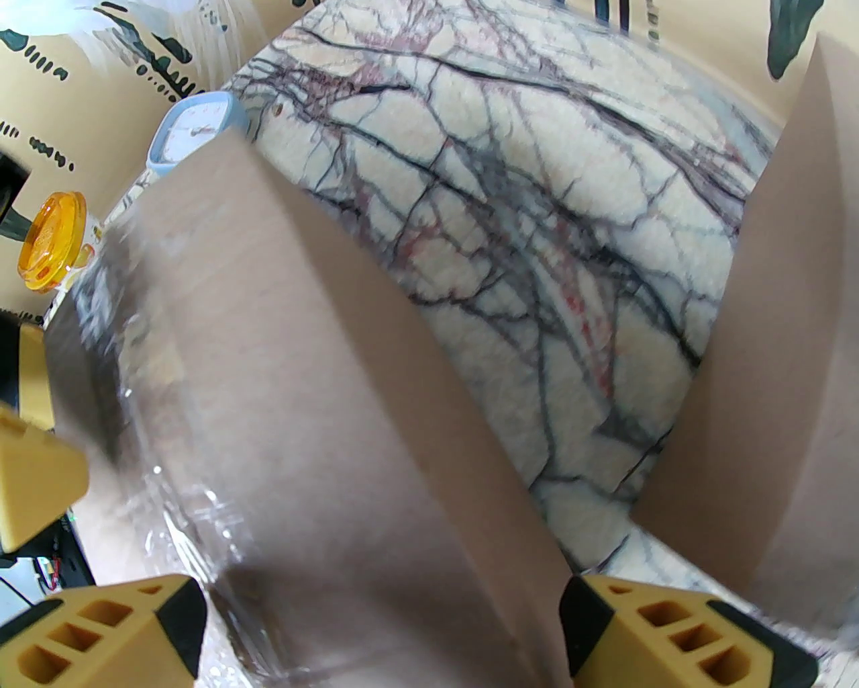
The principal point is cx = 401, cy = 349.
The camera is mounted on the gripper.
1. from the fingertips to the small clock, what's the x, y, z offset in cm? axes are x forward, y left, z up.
(27.4, 18.7, 26.9)
